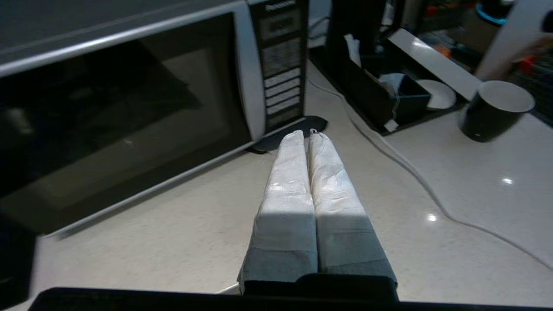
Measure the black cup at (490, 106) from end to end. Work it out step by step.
Physical span ~ 8.7 cm
Edge pixels: (477, 91), (509, 127)
Span in the image = sqrt((509 - 477)**2 + (127 - 91)**2) = 48 px
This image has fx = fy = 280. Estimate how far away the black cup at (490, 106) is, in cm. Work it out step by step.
Depth = focal length * physical span / span in the image = 280 * 8.7 / 48 = 50.8 cm
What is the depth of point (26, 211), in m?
0.371
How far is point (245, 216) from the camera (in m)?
0.468
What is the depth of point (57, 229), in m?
0.415
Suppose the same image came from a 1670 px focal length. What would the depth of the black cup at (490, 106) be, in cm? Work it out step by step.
Depth = focal length * physical span / span in the image = 1670 * 8.7 / 48 = 302.7 cm
